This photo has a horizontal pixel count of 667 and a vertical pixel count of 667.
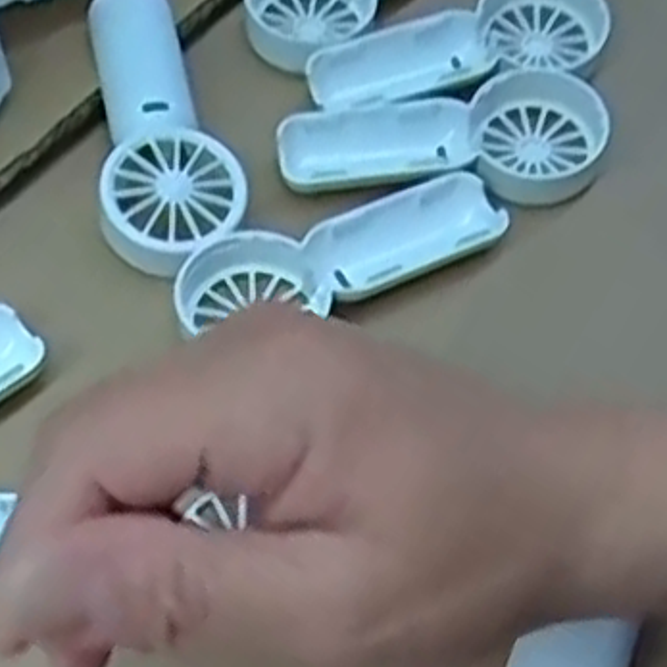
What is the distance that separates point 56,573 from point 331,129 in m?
0.240

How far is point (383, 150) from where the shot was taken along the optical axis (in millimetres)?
414

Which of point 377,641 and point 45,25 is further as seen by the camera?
point 45,25

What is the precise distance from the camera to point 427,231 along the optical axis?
397 mm

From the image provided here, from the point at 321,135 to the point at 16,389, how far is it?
136mm

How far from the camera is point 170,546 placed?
21.2 centimetres

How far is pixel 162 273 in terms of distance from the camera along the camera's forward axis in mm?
389

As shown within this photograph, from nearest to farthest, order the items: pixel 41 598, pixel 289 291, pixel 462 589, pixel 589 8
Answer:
pixel 41 598 < pixel 462 589 < pixel 289 291 < pixel 589 8

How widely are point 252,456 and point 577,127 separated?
0.811 feet

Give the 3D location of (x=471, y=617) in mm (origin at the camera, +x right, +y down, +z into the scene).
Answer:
(27, 56, 232)

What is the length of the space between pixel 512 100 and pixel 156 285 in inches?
5.65

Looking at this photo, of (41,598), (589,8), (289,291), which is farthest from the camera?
(589,8)

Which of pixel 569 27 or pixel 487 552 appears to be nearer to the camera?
pixel 487 552

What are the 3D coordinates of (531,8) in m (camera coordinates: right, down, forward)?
(0.075, -0.122, 0.453)

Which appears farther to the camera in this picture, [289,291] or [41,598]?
[289,291]

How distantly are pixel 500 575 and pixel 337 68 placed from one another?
0.247 metres

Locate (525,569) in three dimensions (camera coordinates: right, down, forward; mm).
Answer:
(38, 47, 234)

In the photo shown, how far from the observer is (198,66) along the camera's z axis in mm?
462

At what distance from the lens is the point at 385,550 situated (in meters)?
0.221

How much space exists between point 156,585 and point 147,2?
0.270 m

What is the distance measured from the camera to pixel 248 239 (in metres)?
0.384

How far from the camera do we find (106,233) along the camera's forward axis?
0.392m

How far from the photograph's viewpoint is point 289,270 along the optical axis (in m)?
0.386
